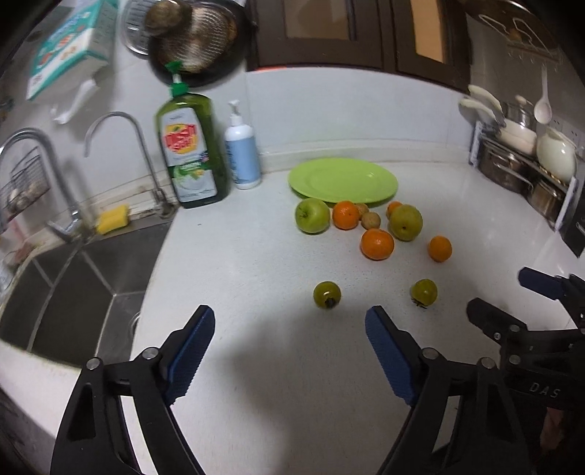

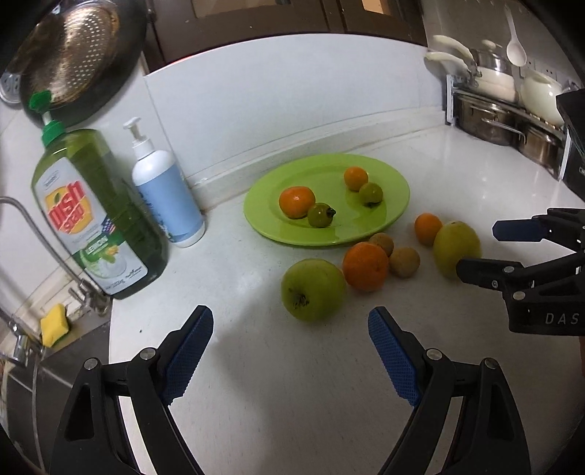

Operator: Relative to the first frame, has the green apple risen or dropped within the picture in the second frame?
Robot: dropped
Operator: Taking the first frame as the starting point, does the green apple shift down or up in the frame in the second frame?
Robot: down
